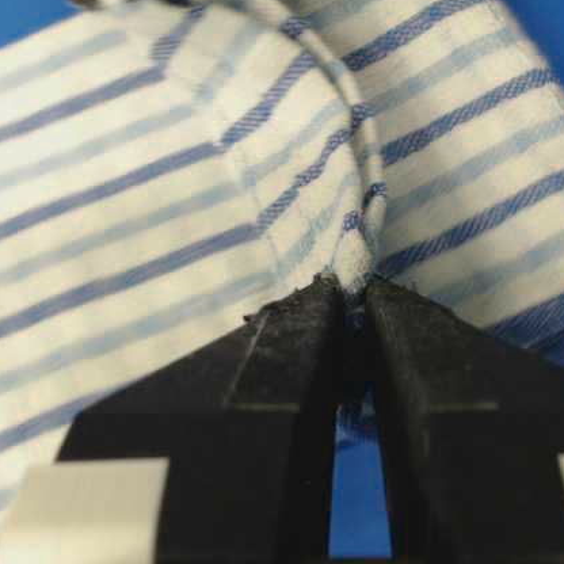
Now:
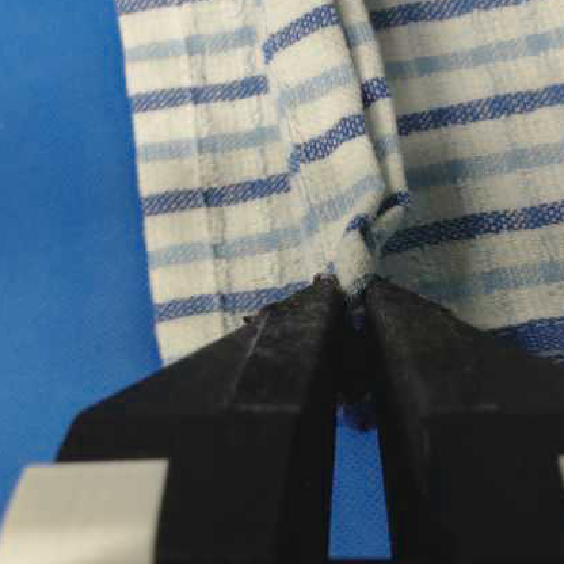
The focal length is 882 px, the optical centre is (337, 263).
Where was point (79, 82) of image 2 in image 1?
out of view
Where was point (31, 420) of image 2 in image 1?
out of view
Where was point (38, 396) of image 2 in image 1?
out of view
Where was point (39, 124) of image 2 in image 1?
out of view
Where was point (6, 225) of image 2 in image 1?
out of view
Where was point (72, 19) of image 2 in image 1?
out of view
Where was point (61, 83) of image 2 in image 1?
out of view
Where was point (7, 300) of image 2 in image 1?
out of view
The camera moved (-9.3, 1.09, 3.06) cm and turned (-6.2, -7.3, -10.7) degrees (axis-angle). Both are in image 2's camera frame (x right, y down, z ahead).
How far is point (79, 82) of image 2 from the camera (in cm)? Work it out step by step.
Match in image 1: out of view, so can't triangulate
Depth ≈ 23.3 cm
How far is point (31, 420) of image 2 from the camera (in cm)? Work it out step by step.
Match in image 1: out of view, so can't triangulate
Depth ≈ 21.5 cm
